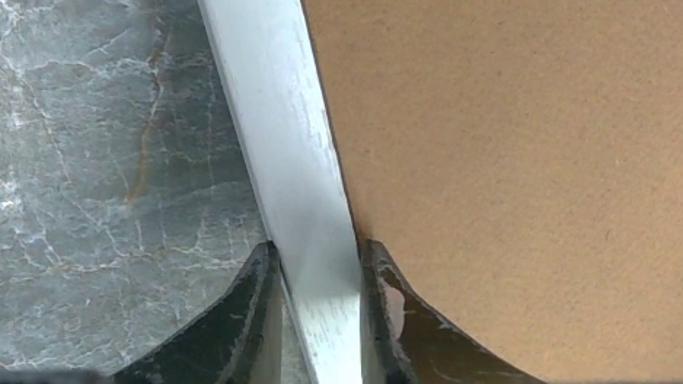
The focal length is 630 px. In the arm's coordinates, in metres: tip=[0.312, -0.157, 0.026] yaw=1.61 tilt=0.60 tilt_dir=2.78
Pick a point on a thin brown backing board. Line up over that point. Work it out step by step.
Thin brown backing board: at (622, 9)
Going straight down, the gripper lands at: (303, 227)
Error right in the picture ≈ 0.073 m
Error up in the picture ≈ 0.055 m
Picture right, in the arm's axes = (cos(yaw), sin(yaw)) = (cos(1.61), sin(1.61)) = (-0.039, 0.999)
Picture up, in the arm's axes = (-sin(yaw), cos(yaw)) = (-0.999, -0.039)
Move = error right * picture right + error up * picture up = 0.073 * (-0.039, 0.999) + 0.055 * (-0.999, -0.039) = (-0.058, 0.071) m
New position = tip + move = (0.312, -0.157) + (-0.058, 0.071) = (0.254, -0.086) m
Distance to move = sqrt((-0.058)^2 + 0.071^2) = 0.092 m
Lined up before moving (within 0.02 m)? 0.092 >= 0.02, so no
